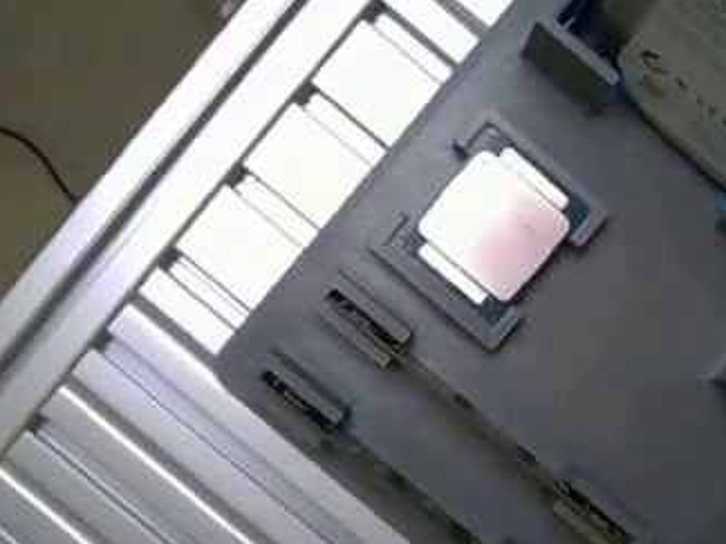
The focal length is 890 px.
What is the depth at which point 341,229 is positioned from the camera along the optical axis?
1.069 ft

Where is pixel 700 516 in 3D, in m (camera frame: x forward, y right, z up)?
(0.310, 0.124, -0.089)

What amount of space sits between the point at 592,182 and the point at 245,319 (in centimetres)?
13.6

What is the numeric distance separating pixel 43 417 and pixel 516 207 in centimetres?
19.5

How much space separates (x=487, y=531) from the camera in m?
0.31

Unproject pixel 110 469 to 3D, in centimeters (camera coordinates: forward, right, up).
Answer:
(33.5, -9.6, -7.5)

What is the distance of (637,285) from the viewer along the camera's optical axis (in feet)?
1.04

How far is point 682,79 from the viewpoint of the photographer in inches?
10.68

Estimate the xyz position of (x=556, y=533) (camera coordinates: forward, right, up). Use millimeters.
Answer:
(312, 71, -96)

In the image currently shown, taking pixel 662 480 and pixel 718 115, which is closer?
pixel 718 115

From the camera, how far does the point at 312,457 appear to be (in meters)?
0.33

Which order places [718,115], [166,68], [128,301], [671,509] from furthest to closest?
[166,68] → [128,301] → [671,509] → [718,115]

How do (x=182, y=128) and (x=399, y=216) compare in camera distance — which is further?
(x=182, y=128)

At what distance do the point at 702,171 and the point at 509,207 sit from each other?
7.4cm

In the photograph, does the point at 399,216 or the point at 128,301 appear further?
the point at 128,301

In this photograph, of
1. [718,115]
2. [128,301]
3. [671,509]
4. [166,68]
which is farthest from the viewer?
[166,68]

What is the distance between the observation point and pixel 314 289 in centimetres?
32.4

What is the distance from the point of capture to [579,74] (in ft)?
0.98

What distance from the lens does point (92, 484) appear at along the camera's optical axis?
33.5cm

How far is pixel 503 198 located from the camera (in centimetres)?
30.8

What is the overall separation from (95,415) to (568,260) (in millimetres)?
186

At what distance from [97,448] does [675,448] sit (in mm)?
216

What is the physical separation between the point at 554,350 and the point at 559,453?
0.124 ft
